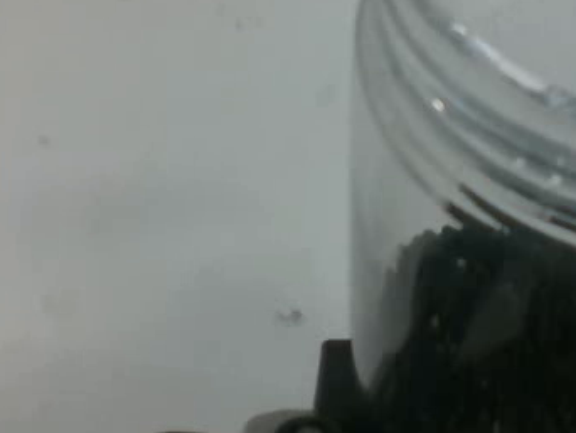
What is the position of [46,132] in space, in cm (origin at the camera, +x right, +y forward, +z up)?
(-8.2, 34.9, 2.9)

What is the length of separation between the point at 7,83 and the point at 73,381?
12.3 centimetres

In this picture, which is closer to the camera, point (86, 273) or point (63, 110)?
point (86, 273)

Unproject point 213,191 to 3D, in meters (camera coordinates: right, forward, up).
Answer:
(-0.024, 0.331, 0.008)

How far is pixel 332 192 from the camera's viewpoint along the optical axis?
32.8 centimetres

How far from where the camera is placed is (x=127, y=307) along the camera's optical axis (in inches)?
12.03

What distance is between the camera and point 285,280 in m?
0.309

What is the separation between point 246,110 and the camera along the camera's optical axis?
0.352 meters

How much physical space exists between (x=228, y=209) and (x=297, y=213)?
22 mm

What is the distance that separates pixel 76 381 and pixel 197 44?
0.453ft

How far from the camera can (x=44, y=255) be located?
0.318 meters

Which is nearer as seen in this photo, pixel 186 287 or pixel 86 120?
pixel 186 287

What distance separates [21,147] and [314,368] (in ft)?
0.421

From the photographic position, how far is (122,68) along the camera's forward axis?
36.6cm

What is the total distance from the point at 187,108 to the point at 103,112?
0.095 ft

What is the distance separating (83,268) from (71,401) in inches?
1.75

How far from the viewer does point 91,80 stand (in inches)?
14.26

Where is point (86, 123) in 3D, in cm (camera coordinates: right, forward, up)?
(-6.8, 35.0, 3.2)

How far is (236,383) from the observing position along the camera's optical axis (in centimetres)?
28.9

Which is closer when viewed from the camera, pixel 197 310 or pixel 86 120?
pixel 197 310

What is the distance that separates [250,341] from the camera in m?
0.297
